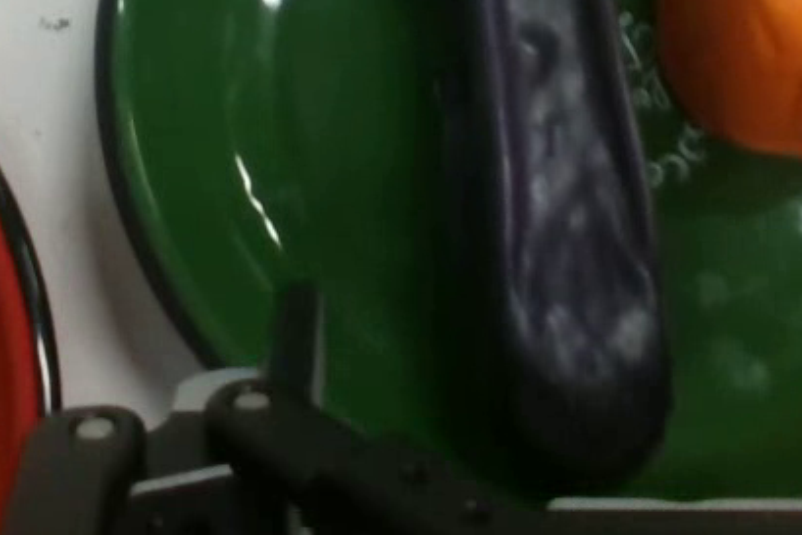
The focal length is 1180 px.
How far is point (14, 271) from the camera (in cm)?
23.0
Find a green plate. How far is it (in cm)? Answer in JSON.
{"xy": [275, 30], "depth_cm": 28.0}
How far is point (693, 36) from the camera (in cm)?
25.7
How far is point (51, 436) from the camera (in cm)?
11.9
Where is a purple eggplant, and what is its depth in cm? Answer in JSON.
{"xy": [559, 177], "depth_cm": 23.1}
